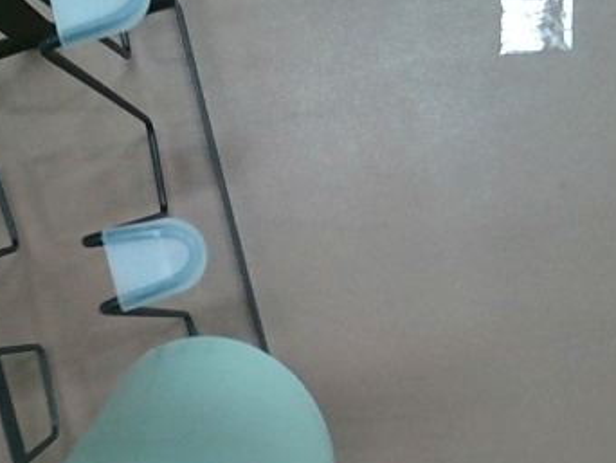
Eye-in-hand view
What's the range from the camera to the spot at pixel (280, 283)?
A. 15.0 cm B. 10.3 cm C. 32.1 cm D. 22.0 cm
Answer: C
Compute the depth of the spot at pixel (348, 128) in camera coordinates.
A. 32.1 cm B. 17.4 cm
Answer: A
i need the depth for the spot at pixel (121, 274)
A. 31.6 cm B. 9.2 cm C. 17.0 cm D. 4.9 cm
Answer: C
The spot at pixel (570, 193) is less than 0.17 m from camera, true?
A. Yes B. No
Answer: B
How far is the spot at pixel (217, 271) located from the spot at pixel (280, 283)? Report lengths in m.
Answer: 0.030 m.
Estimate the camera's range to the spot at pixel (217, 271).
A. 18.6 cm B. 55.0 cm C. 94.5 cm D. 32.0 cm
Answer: D
